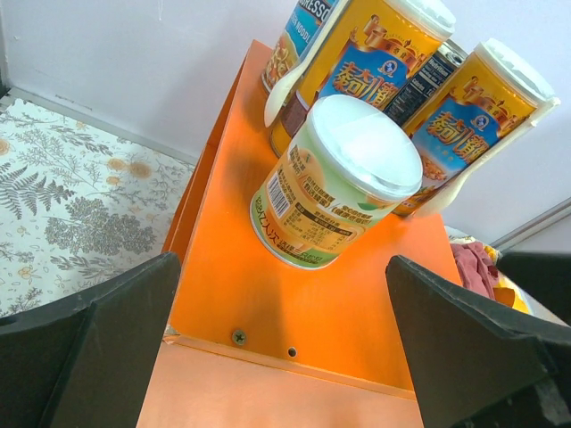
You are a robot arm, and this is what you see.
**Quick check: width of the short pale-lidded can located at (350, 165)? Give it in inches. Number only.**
2.6

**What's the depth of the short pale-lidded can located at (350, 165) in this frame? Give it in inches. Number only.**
6.7

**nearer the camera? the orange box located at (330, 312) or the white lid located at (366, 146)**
white lid

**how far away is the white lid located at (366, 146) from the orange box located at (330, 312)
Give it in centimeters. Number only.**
10.5

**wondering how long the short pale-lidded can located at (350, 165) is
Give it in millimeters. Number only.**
108

